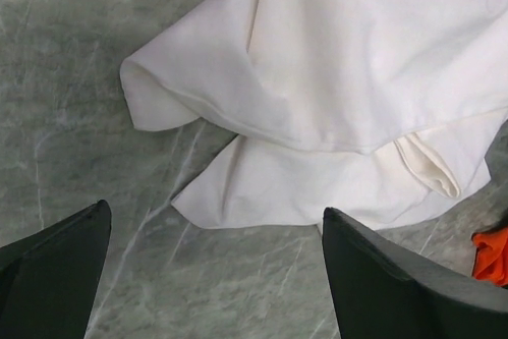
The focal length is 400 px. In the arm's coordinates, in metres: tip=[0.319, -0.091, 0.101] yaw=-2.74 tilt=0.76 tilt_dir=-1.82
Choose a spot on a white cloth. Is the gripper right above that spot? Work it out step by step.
White cloth: pixel (369, 55)
Going straight down, the gripper lands at: (141, 156)
Error right in the picture ≈ 0.116 m
Error up in the picture ≈ 0.056 m
Picture right, in the arm's axes = (cos(yaw), sin(yaw)) = (cos(-2.74), sin(-2.74)) = (-0.920, -0.391)
Picture up, in the arm's axes = (-sin(yaw), cos(yaw)) = (0.391, -0.920)
Move = error right × picture right + error up × picture up = 0.116 × (-0.920, -0.391) + 0.056 × (0.391, -0.920) = (-0.085, -0.097) m
New position = tip + move = (0.319, -0.091) + (-0.085, -0.097) = (0.234, -0.188) m
Length of the move = √((-0.085)² + (-0.097)²) = 0.129 m
Lined up (within 0.02 m)? 0.129 ≥ 0.02, so no
